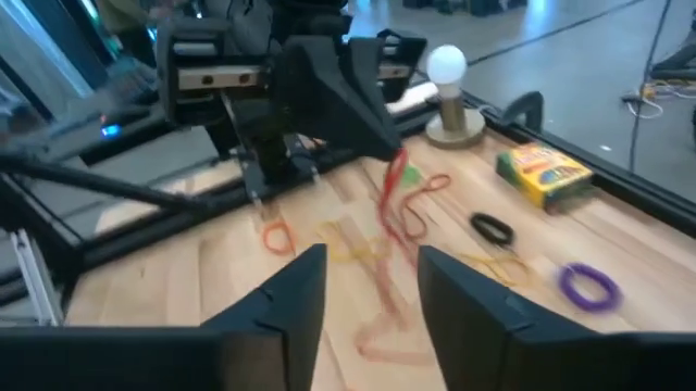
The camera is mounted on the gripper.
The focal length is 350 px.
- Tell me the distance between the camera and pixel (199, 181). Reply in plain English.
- The estimated depth of pixel (199, 181) from the camera is 70.2 centimetres.
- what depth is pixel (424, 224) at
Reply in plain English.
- The depth at pixel (424, 224) is 47.0 centimetres.
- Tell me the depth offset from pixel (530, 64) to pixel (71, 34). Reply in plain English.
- Behind pixel (530, 64), at a greater camera distance, sits pixel (71, 34), by 84.0 centimetres.
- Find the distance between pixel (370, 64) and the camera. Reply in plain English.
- The camera is separated from pixel (370, 64) by 21.4 centimetres.
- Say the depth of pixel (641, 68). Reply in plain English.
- The estimated depth of pixel (641, 68) from the camera is 224.6 centimetres.
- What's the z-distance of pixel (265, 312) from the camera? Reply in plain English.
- The estimated depth of pixel (265, 312) from the camera is 6.4 centimetres.
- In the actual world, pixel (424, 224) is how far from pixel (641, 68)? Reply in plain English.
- distance from pixel (424, 224) to pixel (641, 68) is roughly 267.6 centimetres
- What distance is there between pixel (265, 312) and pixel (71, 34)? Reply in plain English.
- The actual distance between pixel (265, 312) and pixel (71, 34) is close to 473.2 centimetres.
